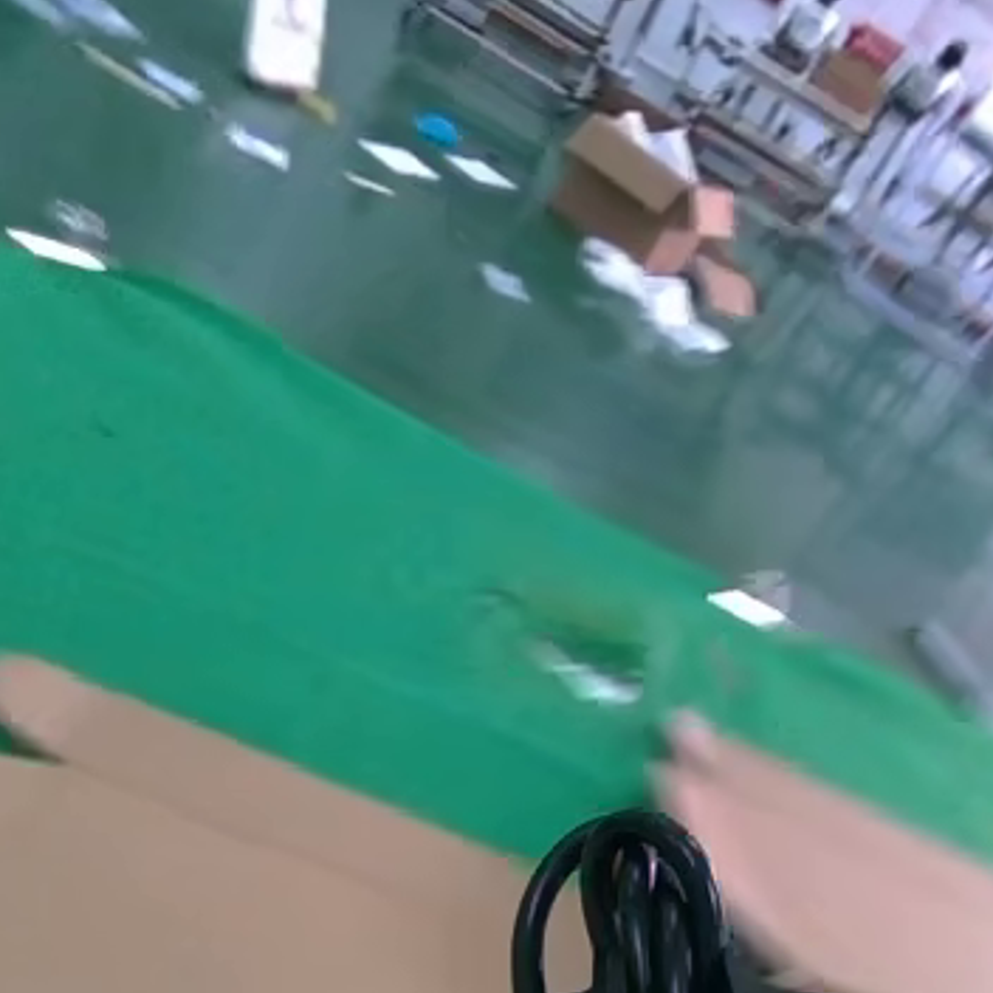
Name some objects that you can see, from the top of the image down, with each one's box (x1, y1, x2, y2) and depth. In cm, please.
- cardboard box: [843, 23, 906, 76]; 672.6 cm
- metal cart: [674, 37, 877, 229]; 679.0 cm
- cardboard box: [812, 51, 886, 116]; 676.2 cm
- cardboard box: [550, 116, 733, 276]; 427.2 cm

